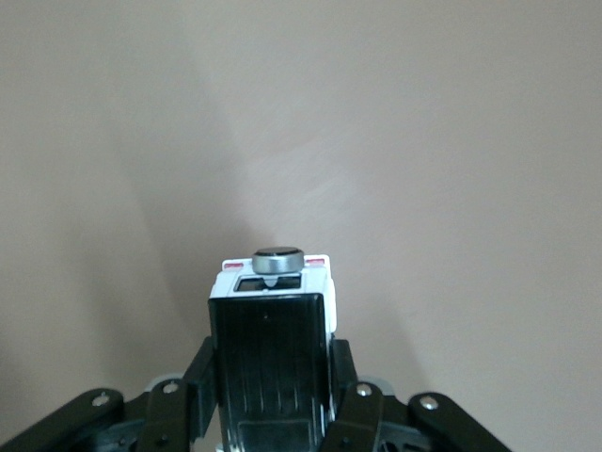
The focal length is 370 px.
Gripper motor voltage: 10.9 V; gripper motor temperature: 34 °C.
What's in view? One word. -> Gripper
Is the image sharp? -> No, a bit soft and grainy
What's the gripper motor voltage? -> The gripper motor voltage is 10.9 V.
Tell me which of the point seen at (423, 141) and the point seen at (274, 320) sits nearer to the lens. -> The point seen at (274, 320)
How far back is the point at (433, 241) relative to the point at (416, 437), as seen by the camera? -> 17.4 centimetres
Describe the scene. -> A black and white device with a silver round knob on its end sits at the bottom centre, with black jointed arms on either side. Behind it is a plain beige-grey surface with soft shadows and nothing else on it.
